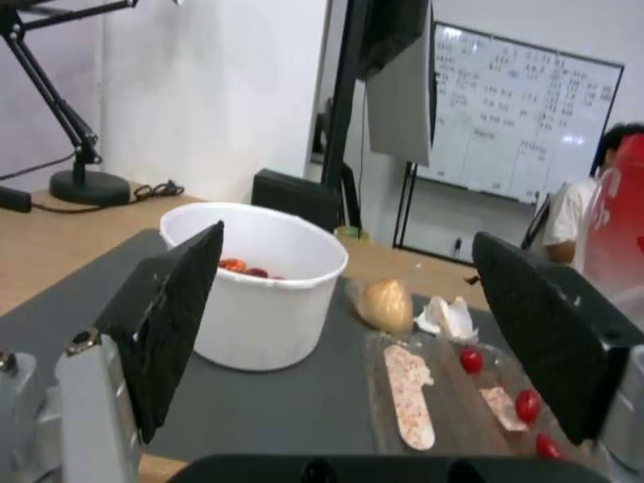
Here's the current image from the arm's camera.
Depth to the white bowl at (258, 288), please. Answer: 30.4 centimetres.
Find the distance between the surface at (256, 255) and the camera. Answer: 50.4 centimetres.
The surface at (242, 154) or the surface at (575, 294): which one is farther away from the camera? Answer: The surface at (242, 154).
Of the surface at (206, 370) and the crumpled tissue at (445, 318), which one is farther from the camera? Answer: The crumpled tissue at (445, 318).
